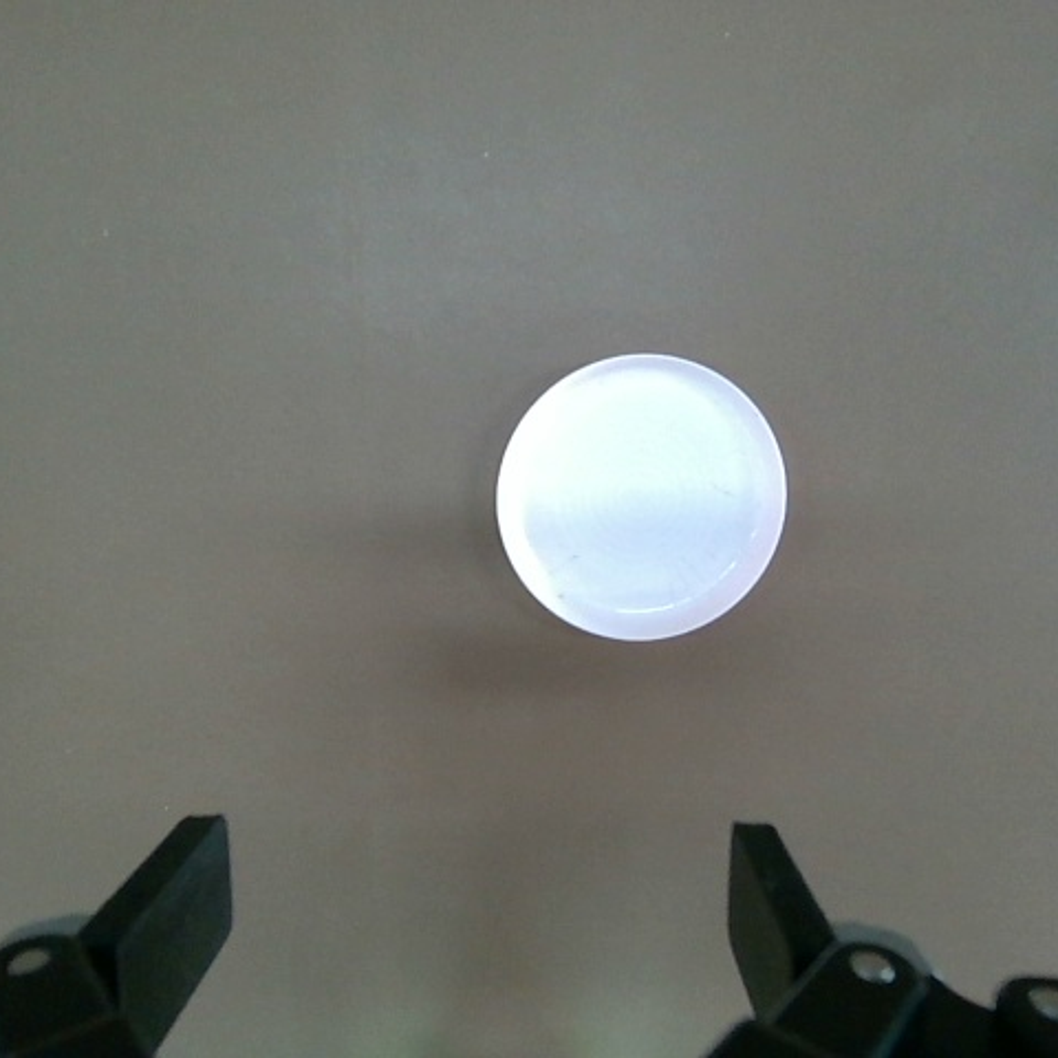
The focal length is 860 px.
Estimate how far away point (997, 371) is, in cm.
55.0
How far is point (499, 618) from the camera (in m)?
0.57
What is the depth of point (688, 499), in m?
0.56
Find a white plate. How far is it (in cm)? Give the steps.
Position in the image: (642, 483)
Opposite edges: (540, 599), (744, 395)
Span in pixels = √((744 − 540)² + (599 − 395)²) = 288 px
True span ≈ 18.4 cm
Depth = focal length × true span / span in pixels = 860 × 18.4 / 288 = 54.9 cm
